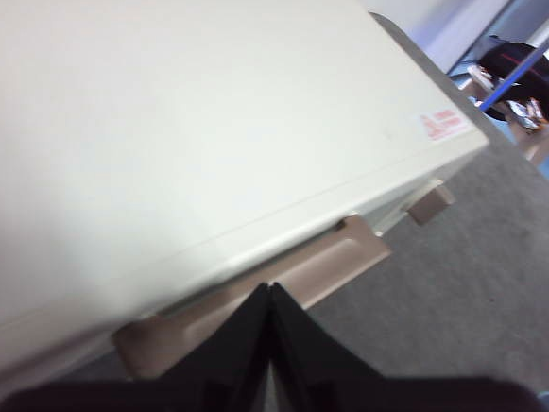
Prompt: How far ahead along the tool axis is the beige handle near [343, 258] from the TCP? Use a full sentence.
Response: Only counting the approach direction, the beige handle near [343, 258] is forward of the fingertip plane by 7.8cm.

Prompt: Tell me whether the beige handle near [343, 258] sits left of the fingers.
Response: No.

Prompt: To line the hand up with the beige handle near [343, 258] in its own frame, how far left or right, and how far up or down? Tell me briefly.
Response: Go 3.4cm right and 2.2cm down.

